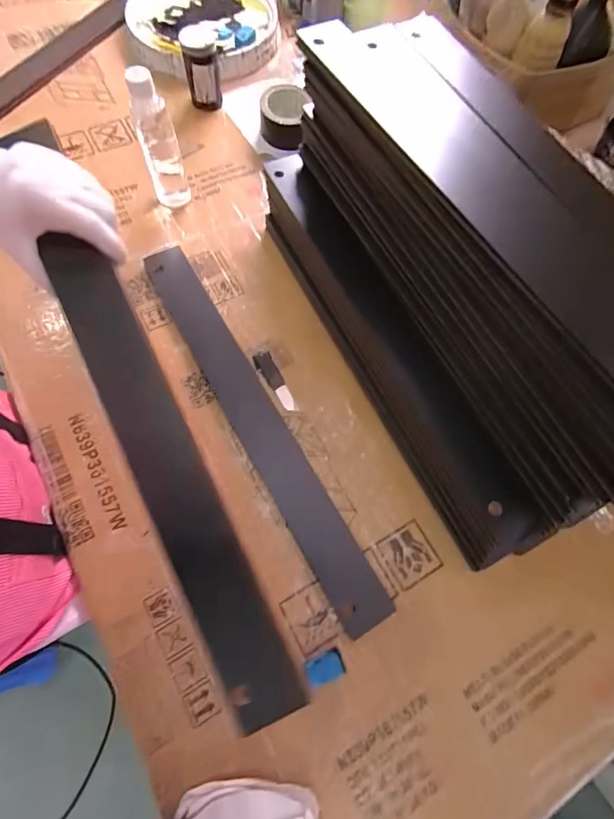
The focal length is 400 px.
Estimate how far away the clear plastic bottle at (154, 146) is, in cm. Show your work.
Opposite edges: (134, 65), (180, 208)
Real size across the view ≈ 22.5 cm
Apparent size = √((180 - 134)² + (208 - 65)²) = 150 px
Depth = focal length · real size / apparent size = 400 · 22.5 / 150 = 60.0 cm
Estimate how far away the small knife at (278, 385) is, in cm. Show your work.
Opposite edges: (258, 351), (291, 412)
Real size across the view ≈ 9.9 cm
Apparent size = √((291 - 258)² + (412 - 351)²) = 69 px
Depth = focal length · real size / apparent size = 400 · 9.9 / 69 = 57.4 cm
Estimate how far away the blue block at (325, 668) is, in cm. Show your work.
Opposite edges: (306, 675), (342, 660)
Real size across the view ≈ 4.3 cm
Apparent size = √((342 - 306)² + (675 - 660)²) = 39 px
Depth = focal length · real size / apparent size = 400 · 4.3 / 39 = 44.1 cm
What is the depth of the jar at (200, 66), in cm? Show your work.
Opposite edges: (195, 24), (207, 111)
Real size across the view ≈ 15.9 cm
Apparent size = √((207 - 195)² + (111 - 24)²) = 88 px
Depth = focal length · real size / apparent size = 400 · 15.9 / 88 = 72.3 cm
